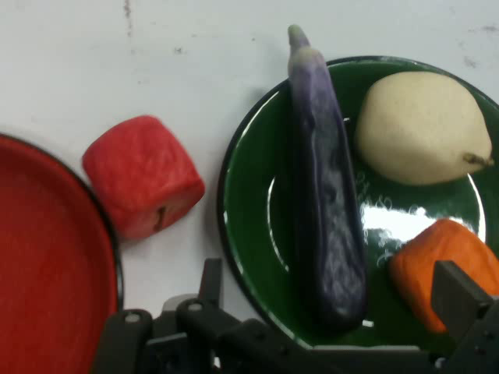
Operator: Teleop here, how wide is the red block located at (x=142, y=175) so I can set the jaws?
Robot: 6.0cm
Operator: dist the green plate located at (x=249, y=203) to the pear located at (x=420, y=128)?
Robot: 11.8cm
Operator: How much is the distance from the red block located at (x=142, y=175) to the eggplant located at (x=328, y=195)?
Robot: 11.2cm
